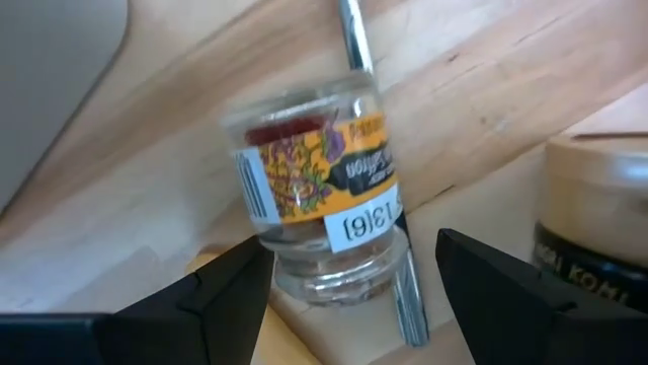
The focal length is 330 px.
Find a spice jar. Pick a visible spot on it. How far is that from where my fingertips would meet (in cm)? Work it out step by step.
Where the fingertips would meet: pixel (357, 243), depth ≈ 11.0 cm
Spice jar: pixel (314, 161), depth ≈ 6.9 cm
Forward = object depth - fingertip depth = 6.9 - 11.0 = -4.1 cm
Right of the fingertips ≈ -1.3 cm
Down from the fingertips ≈ -2.4 cm
Distance = √(forward² + right² + down²) = √((-4.1)² + (-1.3)² + (-2.4)²) = 4.9 cm
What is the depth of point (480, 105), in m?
0.105
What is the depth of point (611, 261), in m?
0.073
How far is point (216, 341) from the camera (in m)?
0.065
